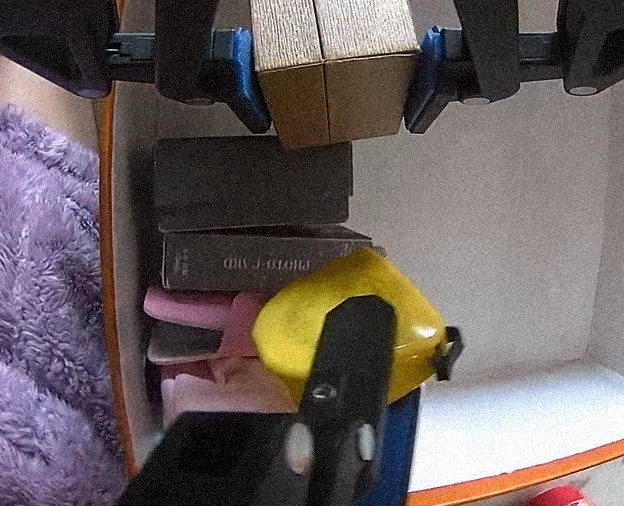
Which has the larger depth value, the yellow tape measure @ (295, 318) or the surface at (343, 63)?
yellow tape measure @ (295, 318)

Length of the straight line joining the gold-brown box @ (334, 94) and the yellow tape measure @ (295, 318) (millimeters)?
60

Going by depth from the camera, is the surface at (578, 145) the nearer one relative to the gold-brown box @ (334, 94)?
No

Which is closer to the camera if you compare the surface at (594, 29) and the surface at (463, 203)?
surface at (594, 29)

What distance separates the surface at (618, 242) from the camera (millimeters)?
287

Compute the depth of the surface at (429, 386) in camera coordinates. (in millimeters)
279

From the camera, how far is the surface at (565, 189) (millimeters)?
276

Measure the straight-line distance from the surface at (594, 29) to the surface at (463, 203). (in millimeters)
203

